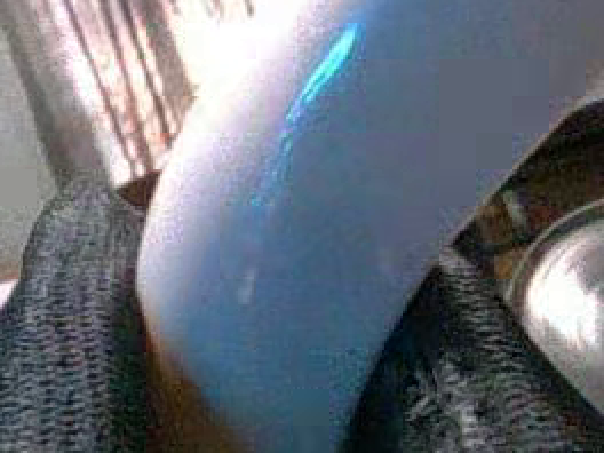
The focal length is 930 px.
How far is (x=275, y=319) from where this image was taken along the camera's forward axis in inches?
2.72

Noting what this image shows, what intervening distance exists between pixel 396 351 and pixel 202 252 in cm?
1.6

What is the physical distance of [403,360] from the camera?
6.9 centimetres

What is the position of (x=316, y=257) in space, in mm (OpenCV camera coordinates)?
(1, 2, 68)

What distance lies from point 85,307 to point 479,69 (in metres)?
0.033

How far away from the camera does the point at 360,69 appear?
0.066 meters

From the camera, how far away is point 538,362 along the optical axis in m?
0.070

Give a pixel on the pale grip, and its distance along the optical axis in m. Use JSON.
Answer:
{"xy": [447, 76], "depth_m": 0.066}

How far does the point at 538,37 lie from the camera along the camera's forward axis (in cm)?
6.7

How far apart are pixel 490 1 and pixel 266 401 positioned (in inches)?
1.29

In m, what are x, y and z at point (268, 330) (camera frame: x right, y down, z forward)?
(-0.003, 0.008, 0.069)

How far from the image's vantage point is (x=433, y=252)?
7.1 cm

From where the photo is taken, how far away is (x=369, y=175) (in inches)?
2.64

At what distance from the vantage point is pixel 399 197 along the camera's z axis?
2.67 inches
